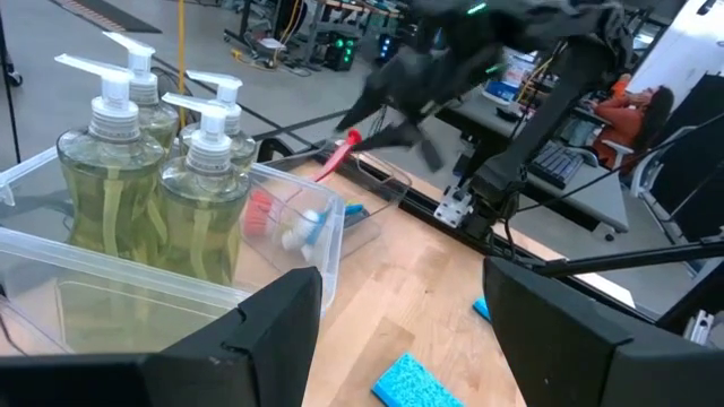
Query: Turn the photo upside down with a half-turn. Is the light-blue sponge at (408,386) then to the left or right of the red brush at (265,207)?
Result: left
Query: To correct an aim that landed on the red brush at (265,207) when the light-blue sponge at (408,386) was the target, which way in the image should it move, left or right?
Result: right
